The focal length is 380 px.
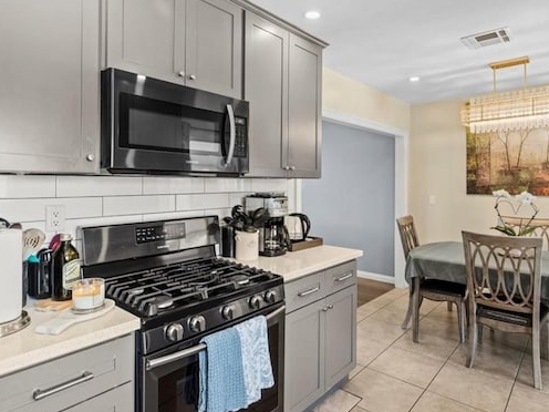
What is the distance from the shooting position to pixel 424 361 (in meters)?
2.92

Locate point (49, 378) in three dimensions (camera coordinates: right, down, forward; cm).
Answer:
(-68, 52, 119)

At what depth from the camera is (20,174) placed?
5.21 feet

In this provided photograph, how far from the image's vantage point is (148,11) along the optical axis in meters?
1.75

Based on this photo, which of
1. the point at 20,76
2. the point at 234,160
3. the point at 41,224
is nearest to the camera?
the point at 20,76

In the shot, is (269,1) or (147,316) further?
(269,1)

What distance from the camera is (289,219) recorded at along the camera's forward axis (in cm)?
280

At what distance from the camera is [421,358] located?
9.76 feet

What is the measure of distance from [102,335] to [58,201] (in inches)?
31.8

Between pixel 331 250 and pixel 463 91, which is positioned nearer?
pixel 331 250

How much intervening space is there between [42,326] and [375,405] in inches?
78.0

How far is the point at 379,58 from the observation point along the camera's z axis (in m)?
3.27

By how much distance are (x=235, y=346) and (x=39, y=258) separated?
879 mm

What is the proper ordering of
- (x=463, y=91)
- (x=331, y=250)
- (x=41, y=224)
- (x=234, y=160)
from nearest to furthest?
(x=41, y=224) < (x=234, y=160) < (x=331, y=250) < (x=463, y=91)

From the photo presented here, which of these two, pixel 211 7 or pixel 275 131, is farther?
pixel 275 131

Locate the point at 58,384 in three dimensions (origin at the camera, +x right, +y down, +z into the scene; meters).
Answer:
(-0.66, 0.55, 1.21)

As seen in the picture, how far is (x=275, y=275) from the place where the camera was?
194cm

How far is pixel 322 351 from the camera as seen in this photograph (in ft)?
7.48

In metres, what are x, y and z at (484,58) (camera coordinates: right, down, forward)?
(1.85, -1.30, 3.20)

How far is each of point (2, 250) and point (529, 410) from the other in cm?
288

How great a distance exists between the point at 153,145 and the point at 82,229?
1.77ft

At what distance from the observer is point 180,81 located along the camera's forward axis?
74.0 inches

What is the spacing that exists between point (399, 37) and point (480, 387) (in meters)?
2.61
